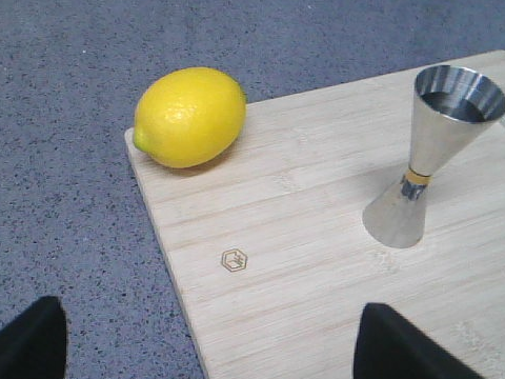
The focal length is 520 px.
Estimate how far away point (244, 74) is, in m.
0.484
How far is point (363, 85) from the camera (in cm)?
45.5
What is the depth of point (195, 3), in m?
0.555
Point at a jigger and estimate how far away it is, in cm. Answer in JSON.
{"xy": [459, 103], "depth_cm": 28.6}
